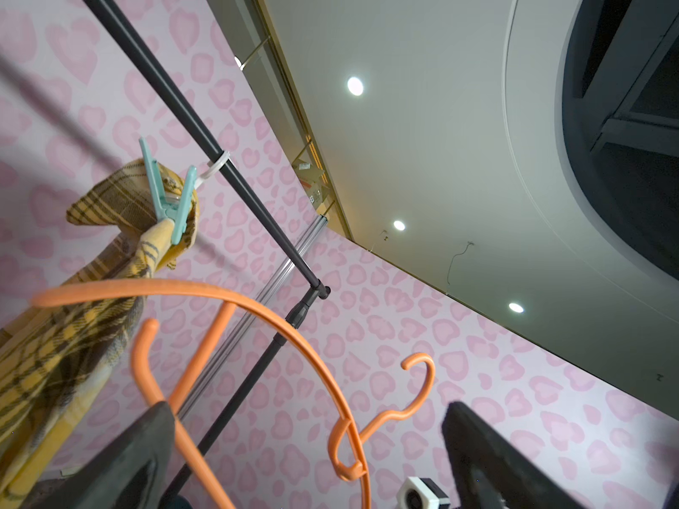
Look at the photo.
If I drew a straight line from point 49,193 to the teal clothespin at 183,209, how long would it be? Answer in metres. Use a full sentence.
The Euclidean distance from point 49,193 to the teal clothespin at 183,209 measures 0.433 m.
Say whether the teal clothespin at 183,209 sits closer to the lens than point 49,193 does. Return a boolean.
True
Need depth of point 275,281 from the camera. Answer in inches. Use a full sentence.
The distance from the camera to point 275,281 is 38.6 in.
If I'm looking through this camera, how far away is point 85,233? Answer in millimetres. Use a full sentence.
Looking through the camera, point 85,233 is about 484 mm away.
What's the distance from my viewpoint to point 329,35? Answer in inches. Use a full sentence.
The camera is separated from point 329,35 by 69.4 in.
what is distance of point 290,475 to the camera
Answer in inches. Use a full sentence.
Measured from the camera, point 290,475 is 29.9 in away.
